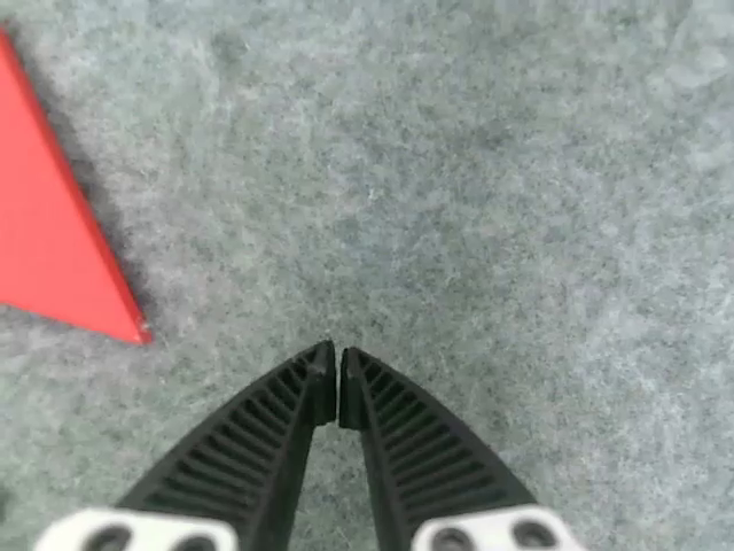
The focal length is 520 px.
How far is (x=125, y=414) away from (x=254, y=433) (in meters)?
0.052

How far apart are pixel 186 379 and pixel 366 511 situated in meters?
0.056

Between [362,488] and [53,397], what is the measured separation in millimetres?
80

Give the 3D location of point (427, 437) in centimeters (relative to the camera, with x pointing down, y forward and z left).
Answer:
(3.0, 9.7, -0.9)

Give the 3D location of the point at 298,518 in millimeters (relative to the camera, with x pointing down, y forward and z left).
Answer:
(60, 128, 20)

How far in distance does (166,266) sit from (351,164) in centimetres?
5.5

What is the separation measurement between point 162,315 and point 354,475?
6.4 cm

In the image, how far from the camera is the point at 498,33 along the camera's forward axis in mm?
145

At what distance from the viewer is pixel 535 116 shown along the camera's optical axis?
0.144 m

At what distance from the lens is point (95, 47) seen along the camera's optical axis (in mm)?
139

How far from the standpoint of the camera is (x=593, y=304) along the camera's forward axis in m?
0.139

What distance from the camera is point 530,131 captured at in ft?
0.469

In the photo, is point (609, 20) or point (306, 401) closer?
point (306, 401)

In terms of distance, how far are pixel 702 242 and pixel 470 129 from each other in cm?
7.1

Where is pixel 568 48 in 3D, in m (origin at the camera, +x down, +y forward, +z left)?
(-0.064, 0.146, -0.053)

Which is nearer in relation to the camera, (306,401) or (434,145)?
(306,401)

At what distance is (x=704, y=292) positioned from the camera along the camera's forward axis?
0.462ft

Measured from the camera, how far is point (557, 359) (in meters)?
0.137

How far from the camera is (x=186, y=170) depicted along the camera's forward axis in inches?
5.37

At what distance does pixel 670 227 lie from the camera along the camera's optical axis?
14.2 centimetres

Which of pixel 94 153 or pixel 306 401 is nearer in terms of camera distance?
pixel 306 401
